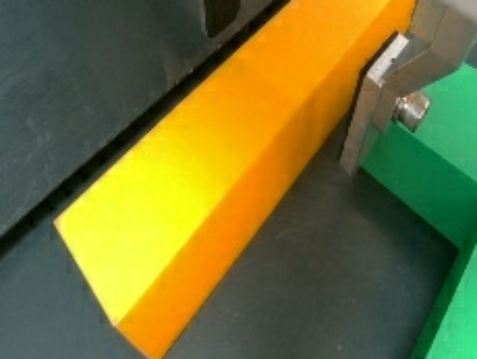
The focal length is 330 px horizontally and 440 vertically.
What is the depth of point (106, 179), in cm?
11.1
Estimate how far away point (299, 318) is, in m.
0.12
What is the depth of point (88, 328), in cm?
12.3
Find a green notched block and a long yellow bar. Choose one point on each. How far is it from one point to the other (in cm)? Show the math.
Green notched block: at (465, 171), depth ≈ 11.5 cm
Long yellow bar: at (158, 233), depth ≈ 10.0 cm
Difference across the image ≈ 10.6 cm
Depth difference = 11.5 - 10.0 = 1.5 cm
Distance = sqrt(difference across the image^2 + depth difference^2) = sqrt(10.6^2 + 1.5^2) = 10.7 cm
